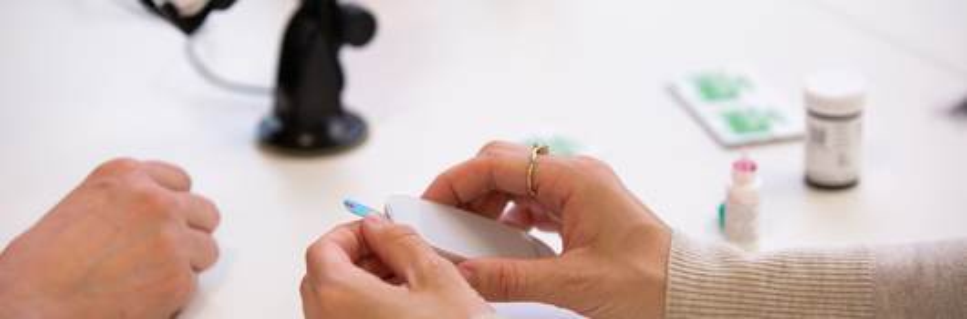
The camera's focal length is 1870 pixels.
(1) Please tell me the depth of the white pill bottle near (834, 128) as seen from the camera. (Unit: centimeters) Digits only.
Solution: 96.8
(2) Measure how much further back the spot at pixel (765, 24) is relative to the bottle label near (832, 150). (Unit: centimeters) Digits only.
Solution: 24.4
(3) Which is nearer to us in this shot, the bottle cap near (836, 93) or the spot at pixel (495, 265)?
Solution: spot at pixel (495, 265)
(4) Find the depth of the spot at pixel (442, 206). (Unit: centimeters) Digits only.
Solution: 87.9
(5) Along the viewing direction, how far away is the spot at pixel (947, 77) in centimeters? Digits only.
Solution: 110.9
